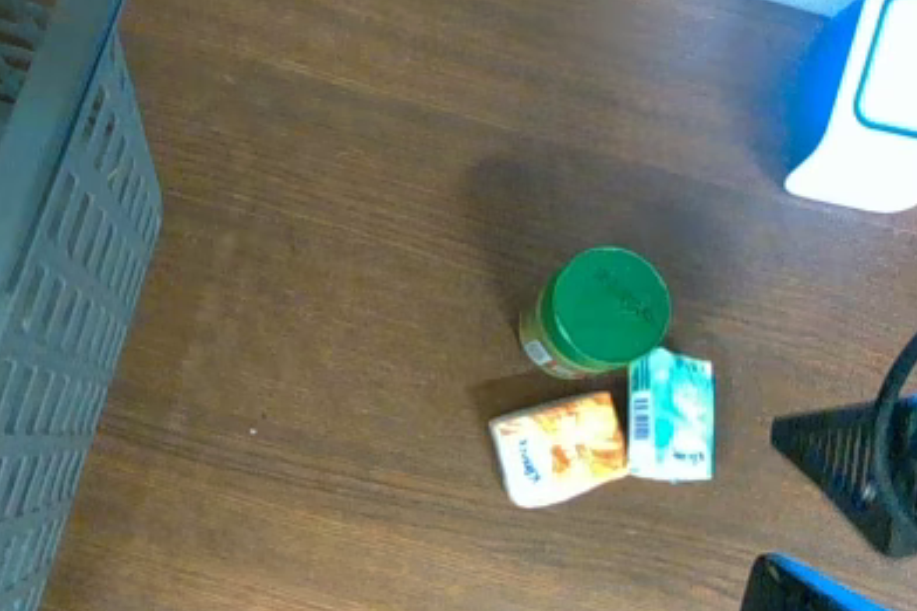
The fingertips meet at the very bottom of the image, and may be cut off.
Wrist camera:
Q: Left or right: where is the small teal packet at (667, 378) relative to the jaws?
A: right
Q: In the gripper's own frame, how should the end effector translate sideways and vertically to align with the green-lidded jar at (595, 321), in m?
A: right 0.123 m and down 0.106 m
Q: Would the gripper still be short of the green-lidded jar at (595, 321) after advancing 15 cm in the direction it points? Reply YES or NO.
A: YES
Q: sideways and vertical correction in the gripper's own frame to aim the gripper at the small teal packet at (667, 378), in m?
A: right 0.178 m and down 0.152 m
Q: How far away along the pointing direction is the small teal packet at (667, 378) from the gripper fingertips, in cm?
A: 32.9 cm
